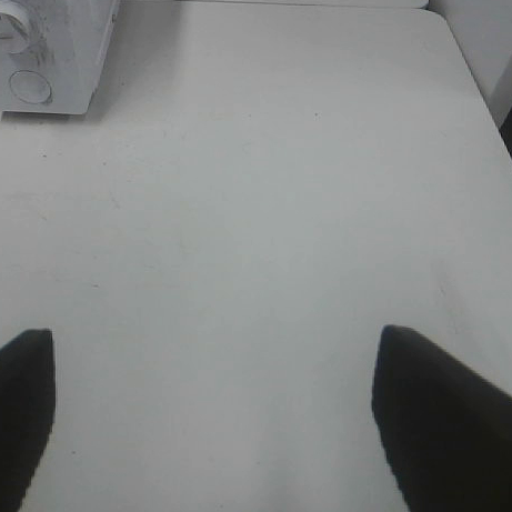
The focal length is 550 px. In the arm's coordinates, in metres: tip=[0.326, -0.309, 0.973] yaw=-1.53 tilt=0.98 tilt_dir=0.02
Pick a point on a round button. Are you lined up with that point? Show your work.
Round button: at (31, 89)
Where the gripper would land, going straight down: below the picture
Error right in the picture ≈ -0.149 m
Error up in the picture ≈ 0.345 m
Picture right, in the arm's axes = (cos(yaw), sin(yaw)) = (cos(-1.53), sin(-1.53)) = (0.041, -0.999)
Picture up, in the arm's axes = (-sin(yaw), cos(yaw)) = (0.999, 0.041)
Move = error right · picture right + error up · picture up = -0.149 · (0.041, -0.999) + 0.345 · (0.999, 0.041) = (0.339, 0.163) m
Target = tip + move = (0.326, -0.309) + (0.339, 0.163) = (0.665, -0.146) m
Length of the move = √(0.339² + 0.163²) = 0.376 m
Lined up (within 0.02 m)? 0.376 ≥ 0.02, so no
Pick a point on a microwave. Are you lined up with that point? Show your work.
Microwave: at (27, 40)
Where the gripper would land, going straight down: below the picture
Error right in the picture ≈ -0.137 m
Error up in the picture ≈ 0.333 m
Picture right, in the arm's axes = (cos(yaw), sin(yaw)) = (cos(-1.53), sin(-1.53)) = (0.041, -0.999)
Picture up, in the arm's axes = (-sin(yaw), cos(yaw)) = (0.999, 0.041)
Move = error right · picture right + error up · picture up = -0.137 · (0.041, -0.999) + 0.333 · (0.999, 0.041) = (0.327, 0.151) m
Target = tip + move = (0.326, -0.309) + (0.327, 0.151) = (0.653, -0.158) m
Length of the move = √(0.327² + 0.151²) = 0.360 m
Lined up (within 0.02 m)? 0.360 ≥ 0.02, so no
